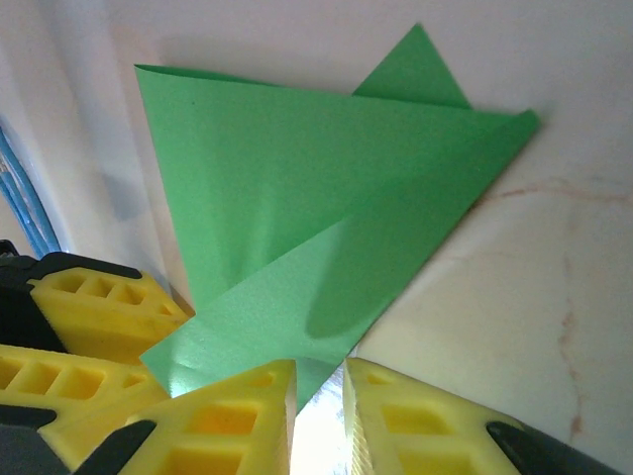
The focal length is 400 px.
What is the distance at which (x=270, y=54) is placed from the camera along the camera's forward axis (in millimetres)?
71

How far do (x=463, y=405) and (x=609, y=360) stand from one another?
0.026 metres

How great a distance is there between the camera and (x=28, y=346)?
0.155 m

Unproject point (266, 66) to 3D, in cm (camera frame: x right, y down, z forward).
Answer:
(-0.9, -3.2, 7.3)

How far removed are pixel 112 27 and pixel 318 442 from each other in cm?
13.8

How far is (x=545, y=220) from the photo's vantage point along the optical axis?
0.048 m

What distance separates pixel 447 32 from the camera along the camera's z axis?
0.048 m

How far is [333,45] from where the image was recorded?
0.060 meters

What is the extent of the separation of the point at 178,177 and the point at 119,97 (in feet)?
0.159

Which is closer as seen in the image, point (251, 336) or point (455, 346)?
point (455, 346)

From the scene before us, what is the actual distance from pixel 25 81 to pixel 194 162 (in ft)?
0.655

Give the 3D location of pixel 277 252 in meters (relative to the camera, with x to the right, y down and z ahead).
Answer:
(-0.009, 0.003, 0.089)

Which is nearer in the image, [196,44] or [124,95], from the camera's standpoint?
[196,44]

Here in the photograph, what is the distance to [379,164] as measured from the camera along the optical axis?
60 mm

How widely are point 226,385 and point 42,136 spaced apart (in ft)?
0.827

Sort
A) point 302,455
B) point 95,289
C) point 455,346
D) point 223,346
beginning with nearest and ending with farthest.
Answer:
point 455,346 < point 223,346 < point 302,455 < point 95,289

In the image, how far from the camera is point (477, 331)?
0.203ft

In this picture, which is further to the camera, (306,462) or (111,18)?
(306,462)

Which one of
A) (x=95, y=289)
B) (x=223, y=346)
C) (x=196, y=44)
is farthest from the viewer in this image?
(x=95, y=289)

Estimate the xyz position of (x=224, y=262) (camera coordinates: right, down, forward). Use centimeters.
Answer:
(-2.5, 0.7, 10.9)

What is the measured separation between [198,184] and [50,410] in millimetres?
79

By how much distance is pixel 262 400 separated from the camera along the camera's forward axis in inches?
2.78

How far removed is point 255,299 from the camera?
0.308ft
